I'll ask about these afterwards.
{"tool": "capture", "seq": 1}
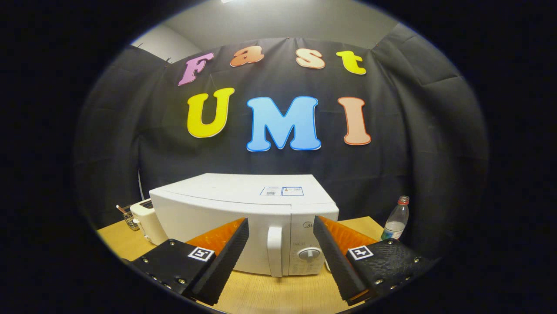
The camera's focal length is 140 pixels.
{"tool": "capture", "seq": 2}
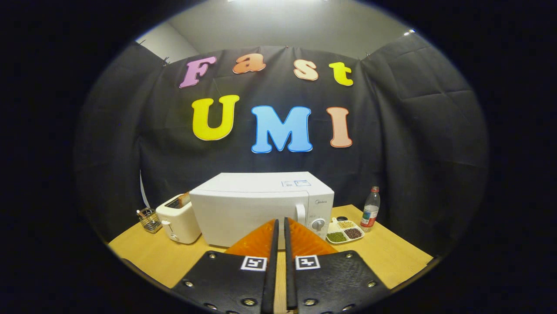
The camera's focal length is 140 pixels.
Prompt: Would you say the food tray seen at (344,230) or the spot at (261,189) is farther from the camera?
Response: the food tray seen at (344,230)

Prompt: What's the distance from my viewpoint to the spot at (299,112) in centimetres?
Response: approx. 77.3 cm

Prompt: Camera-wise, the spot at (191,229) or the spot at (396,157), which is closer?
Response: the spot at (191,229)

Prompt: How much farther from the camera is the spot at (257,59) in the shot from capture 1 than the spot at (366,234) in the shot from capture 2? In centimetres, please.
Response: 22.7 cm

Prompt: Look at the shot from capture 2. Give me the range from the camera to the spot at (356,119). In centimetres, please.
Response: approx. 81.0 cm

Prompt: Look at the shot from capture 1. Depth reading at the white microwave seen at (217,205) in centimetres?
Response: approx. 19.0 cm

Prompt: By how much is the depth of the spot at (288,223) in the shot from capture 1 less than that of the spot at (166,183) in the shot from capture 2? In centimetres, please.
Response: 51.7 cm

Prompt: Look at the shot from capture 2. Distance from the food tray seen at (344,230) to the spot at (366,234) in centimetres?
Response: approx. 9.5 cm

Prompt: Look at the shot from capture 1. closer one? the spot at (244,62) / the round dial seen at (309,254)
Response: the round dial seen at (309,254)

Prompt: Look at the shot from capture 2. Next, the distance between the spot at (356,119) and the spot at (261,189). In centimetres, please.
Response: approx. 80.8 cm

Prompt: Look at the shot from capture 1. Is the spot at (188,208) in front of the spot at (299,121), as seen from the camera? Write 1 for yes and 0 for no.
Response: 1

